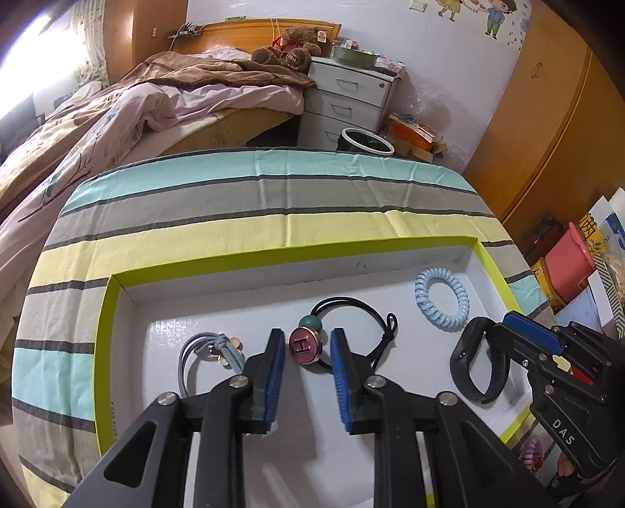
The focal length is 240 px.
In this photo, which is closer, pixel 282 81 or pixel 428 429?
pixel 428 429

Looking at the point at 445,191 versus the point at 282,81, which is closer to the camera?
the point at 445,191

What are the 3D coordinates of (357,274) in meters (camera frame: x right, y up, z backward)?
(0.033, -0.001, -0.166)

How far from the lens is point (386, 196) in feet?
0.774

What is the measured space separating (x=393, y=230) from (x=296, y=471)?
0.660 feet

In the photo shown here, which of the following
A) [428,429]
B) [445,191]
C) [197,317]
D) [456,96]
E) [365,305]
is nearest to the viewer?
[428,429]

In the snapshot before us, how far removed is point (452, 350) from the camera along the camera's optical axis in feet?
0.478

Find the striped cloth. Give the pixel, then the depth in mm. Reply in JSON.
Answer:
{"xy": [254, 203], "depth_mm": 197}

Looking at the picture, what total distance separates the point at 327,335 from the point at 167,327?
0.098 meters

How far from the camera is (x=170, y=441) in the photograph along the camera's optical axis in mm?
48

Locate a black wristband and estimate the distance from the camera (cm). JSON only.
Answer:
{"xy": [477, 365], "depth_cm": 14.1}

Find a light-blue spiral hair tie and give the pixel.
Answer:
[442,299]

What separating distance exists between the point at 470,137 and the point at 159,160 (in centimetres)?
165.0

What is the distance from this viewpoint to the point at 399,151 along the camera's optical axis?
1181mm

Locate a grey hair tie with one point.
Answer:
(203,350)

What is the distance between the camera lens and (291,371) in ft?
0.405

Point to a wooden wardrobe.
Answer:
(547,137)

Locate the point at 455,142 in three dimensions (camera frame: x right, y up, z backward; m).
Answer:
(0.935, 0.844, -1.162)

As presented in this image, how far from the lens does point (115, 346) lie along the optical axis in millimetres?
94

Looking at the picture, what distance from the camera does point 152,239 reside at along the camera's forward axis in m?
0.160

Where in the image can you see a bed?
(129, 113)

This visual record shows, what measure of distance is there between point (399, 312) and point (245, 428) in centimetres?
12.6

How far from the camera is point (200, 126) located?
1.885 feet
